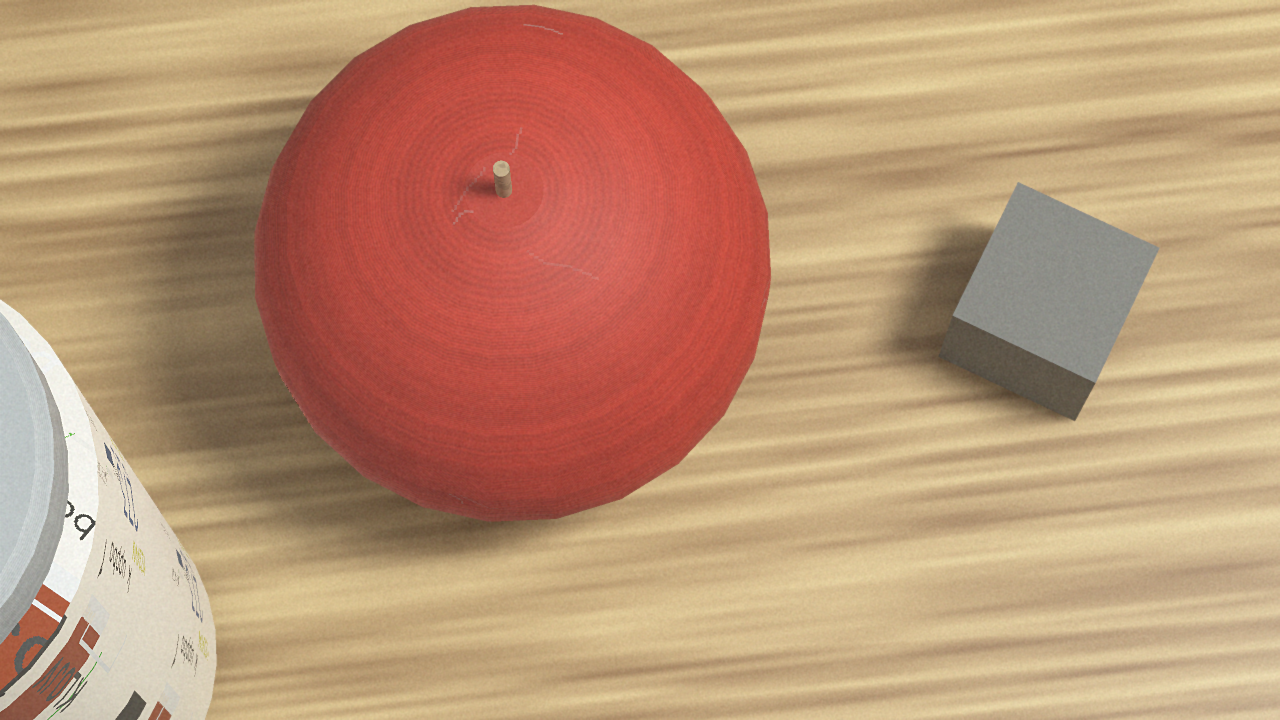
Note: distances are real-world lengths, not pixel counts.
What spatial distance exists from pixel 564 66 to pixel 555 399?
52mm

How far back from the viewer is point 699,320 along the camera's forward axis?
19.61 inches

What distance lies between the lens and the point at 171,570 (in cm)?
49.1

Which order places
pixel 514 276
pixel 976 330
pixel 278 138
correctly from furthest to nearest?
pixel 278 138, pixel 976 330, pixel 514 276

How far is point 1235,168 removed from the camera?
1.873ft

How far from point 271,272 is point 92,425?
0.272ft

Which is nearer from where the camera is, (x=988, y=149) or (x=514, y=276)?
(x=514, y=276)

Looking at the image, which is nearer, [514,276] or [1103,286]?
[514,276]

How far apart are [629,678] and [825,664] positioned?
0.033 m

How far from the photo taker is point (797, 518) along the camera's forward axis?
554 mm

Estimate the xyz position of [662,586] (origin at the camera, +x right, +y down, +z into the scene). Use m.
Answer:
(0.004, 0.039, 0.551)

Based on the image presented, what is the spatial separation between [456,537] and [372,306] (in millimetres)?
74

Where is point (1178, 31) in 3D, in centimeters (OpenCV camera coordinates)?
(9.7, -5.9, 57.8)

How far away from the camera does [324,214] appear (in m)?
0.496

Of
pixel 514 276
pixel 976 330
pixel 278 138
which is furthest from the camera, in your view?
pixel 278 138

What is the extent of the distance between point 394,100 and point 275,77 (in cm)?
8.2

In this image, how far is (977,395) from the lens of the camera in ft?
1.837

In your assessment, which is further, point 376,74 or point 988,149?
point 988,149

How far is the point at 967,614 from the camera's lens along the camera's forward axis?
1.804ft

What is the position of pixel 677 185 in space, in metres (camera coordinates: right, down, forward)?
(0.006, -0.027, 0.496)

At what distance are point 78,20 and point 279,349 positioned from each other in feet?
0.328

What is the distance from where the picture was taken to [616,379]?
493mm

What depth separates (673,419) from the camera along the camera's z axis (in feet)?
1.652
